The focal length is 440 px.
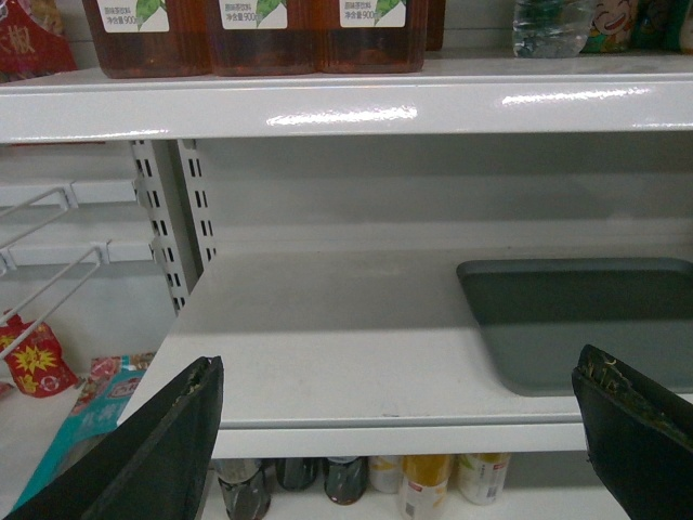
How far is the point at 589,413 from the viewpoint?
9.5 cm

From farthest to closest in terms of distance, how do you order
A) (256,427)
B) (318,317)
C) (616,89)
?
(318,317) → (256,427) → (616,89)

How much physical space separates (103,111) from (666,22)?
0.49m

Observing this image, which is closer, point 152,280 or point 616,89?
point 616,89

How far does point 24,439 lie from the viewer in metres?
0.67

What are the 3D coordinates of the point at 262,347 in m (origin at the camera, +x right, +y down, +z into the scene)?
(-0.107, 0.088, 0.497)

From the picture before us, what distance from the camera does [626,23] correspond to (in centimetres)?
41.8

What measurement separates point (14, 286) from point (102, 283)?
0.13 metres

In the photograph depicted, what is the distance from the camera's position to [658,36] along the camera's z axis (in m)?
0.43

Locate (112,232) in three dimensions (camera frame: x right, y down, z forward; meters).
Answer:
(-0.365, -0.056, 0.650)

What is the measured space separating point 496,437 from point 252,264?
41.7cm

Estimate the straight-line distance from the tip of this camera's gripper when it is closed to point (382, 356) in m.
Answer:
0.38

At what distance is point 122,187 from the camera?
610mm

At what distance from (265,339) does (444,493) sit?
31.4 cm

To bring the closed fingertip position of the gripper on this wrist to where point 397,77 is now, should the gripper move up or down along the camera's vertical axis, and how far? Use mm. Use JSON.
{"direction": "up", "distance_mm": 137}

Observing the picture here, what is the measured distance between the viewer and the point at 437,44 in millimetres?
452

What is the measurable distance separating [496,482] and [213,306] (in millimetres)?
449

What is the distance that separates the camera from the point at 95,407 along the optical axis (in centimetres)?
67.7

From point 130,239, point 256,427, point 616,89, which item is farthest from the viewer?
point 130,239

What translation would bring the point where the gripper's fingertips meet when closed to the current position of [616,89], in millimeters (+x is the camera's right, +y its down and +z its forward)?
(139, -126, 148)

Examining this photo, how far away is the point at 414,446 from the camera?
400 millimetres

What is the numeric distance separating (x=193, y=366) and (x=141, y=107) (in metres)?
0.21

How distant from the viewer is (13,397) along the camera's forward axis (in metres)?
0.74

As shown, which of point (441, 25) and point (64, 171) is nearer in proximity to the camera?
point (441, 25)

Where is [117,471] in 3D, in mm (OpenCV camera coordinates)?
(-36, 31, 66)

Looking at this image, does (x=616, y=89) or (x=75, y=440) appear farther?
(x=75, y=440)

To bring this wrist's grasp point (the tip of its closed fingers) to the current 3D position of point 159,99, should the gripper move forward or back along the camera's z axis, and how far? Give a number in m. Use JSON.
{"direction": "forward", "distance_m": 0.148}
